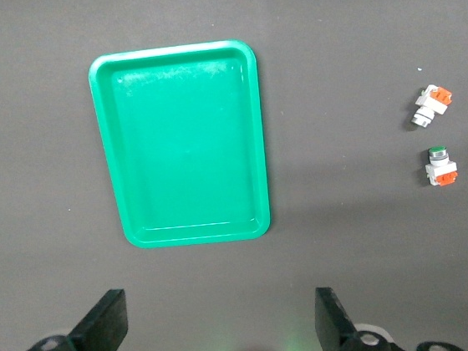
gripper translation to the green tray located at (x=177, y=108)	left: 9.9 centimetres / up: 16.1 centimetres / forward: 39.5 centimetres
